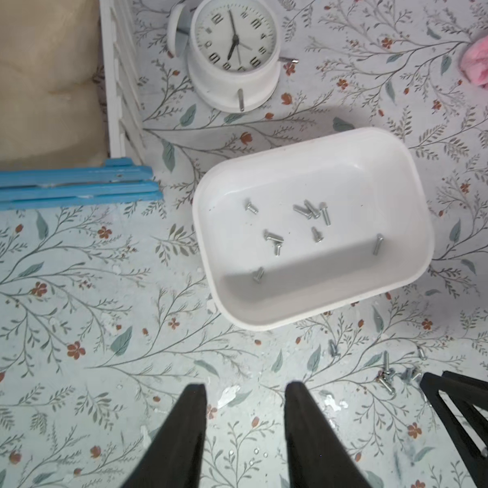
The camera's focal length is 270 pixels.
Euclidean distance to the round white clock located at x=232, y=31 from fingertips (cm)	33.9
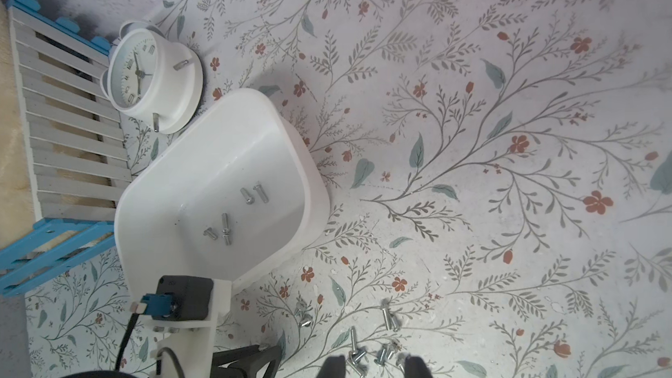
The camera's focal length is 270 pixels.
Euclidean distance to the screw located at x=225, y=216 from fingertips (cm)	31.6
